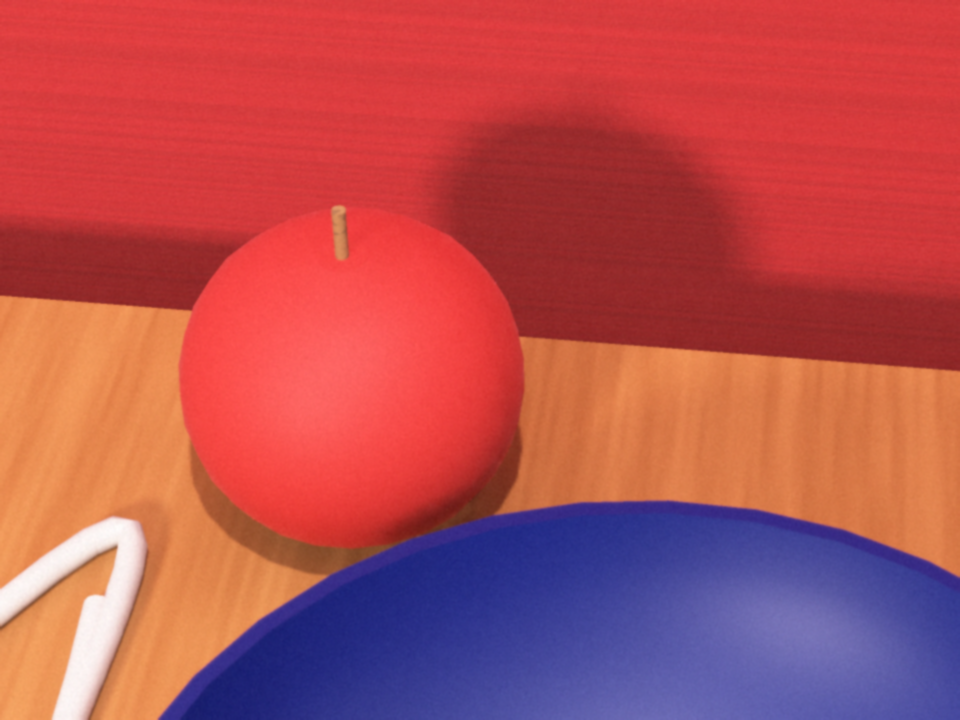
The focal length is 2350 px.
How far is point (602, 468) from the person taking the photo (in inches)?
17.73

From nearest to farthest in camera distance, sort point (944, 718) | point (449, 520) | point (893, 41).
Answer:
point (944, 718)
point (449, 520)
point (893, 41)

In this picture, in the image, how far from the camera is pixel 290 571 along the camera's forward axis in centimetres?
43.2

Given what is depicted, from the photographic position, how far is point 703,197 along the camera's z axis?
1.702ft

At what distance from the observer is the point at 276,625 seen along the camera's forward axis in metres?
0.371

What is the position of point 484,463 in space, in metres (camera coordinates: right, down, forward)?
(0.001, 0.018, 0.415)

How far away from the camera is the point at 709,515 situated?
0.387m

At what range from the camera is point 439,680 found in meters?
0.386

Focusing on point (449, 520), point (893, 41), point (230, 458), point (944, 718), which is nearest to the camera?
point (944, 718)

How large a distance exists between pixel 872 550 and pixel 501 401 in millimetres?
72

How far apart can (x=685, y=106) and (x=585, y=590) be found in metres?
0.148

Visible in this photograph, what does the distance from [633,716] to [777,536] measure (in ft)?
0.126

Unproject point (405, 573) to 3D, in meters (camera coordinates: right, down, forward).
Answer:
(-0.012, 0.035, 0.382)

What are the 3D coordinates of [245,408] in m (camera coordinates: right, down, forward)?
(-0.040, 0.008, 0.403)

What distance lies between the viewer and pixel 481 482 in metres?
0.420

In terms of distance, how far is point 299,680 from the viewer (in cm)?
37.5

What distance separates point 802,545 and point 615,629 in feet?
0.113

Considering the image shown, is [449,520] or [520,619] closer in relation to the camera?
[520,619]

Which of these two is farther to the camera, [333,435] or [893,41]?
[893,41]

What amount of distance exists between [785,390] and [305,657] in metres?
0.132

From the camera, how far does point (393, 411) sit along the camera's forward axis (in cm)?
39.9

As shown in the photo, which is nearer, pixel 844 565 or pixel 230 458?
pixel 844 565

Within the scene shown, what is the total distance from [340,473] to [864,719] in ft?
0.318
